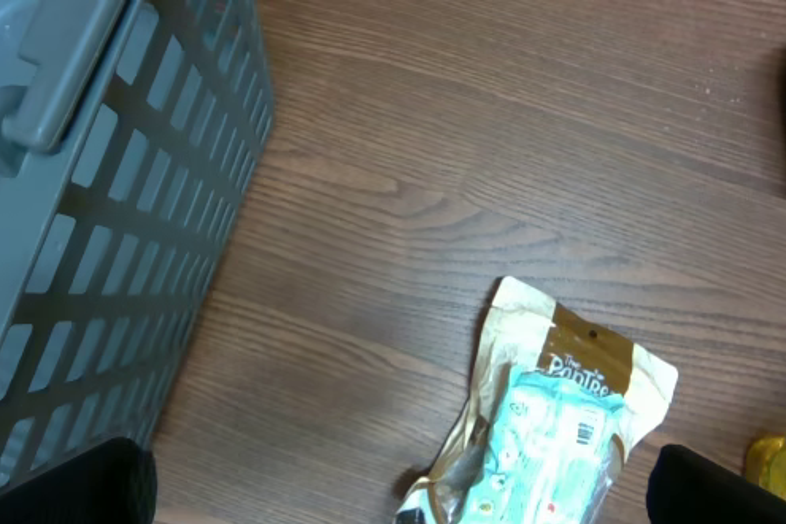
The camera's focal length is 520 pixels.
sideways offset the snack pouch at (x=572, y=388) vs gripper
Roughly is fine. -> 122 mm right
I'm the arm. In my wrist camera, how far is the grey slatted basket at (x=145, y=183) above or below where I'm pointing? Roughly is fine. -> 17 mm up
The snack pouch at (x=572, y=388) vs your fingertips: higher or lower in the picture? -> higher
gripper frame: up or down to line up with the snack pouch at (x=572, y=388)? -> down
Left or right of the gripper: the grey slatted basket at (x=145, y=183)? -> left
